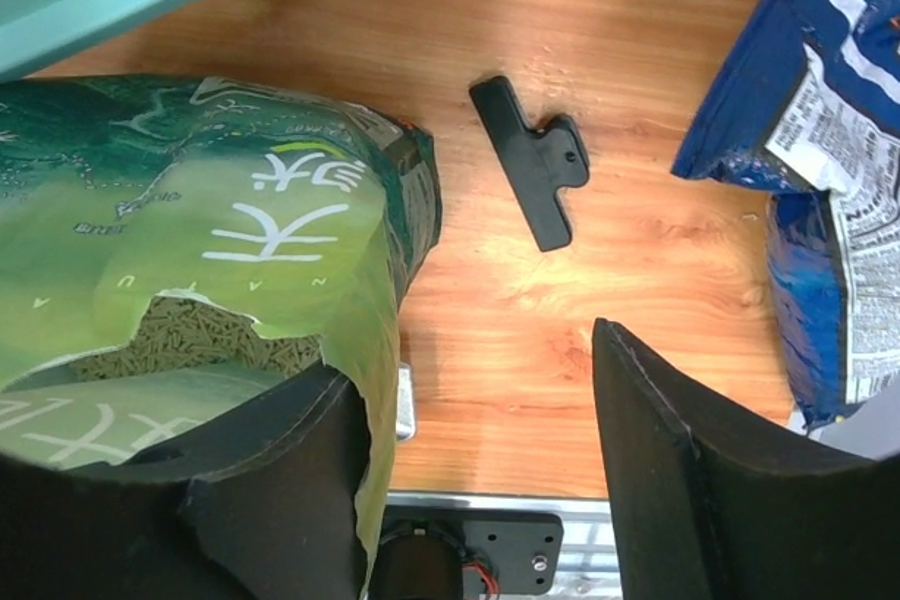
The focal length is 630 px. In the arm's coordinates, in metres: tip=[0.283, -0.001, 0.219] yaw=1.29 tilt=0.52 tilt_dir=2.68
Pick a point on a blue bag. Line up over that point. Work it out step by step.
Blue bag: at (862, 157)
Where the gripper would land: (449, 154)
Offset right in the image ≈ 0.139 m
Offset up in the image ≈ 0.023 m
Image right, in the arm's axes = (cos(yaw), sin(yaw)) = (cos(1.29), sin(1.29)) = (0.277, 0.961)
Image up, in the arm's axes = (-sin(yaw), cos(yaw)) = (-0.961, 0.277)
Move = offset right · image right + offset up · image up = 0.139 · (0.277, 0.961) + 0.023 · (-0.961, 0.277) = (0.016, 0.140) m
New position = tip + move = (0.283, -0.001) + (0.016, 0.140) = (0.299, 0.139) m
Distance to move = √(0.016² + 0.140²) = 0.141 m
Lined up before the move (within 0.02 m)? 0.141 ≥ 0.02, so no
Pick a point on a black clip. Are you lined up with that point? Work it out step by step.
Black clip: at (532, 179)
Where the gripper would land: (449, 154)
Offset right in the image ≈ 0.044 m
Offset up in the image ≈ -0.013 m
Image right, in the arm's axes = (cos(yaw), sin(yaw)) = (cos(1.29), sin(1.29)) = (0.277, 0.961)
Image up, in the arm's axes = (-sin(yaw), cos(yaw)) = (-0.961, 0.277)
Move = offset right · image right + offset up · image up = 0.044 · (0.277, 0.961) + (-0.013) · (-0.961, 0.277) = (0.025, 0.039) m
New position = tip + move = (0.283, -0.001) + (0.025, 0.039) = (0.308, 0.038) m
Distance to move = √(0.025² + 0.039²) = 0.046 m
Lined up (within 0.02 m)? 0.046 ≥ 0.02, so no
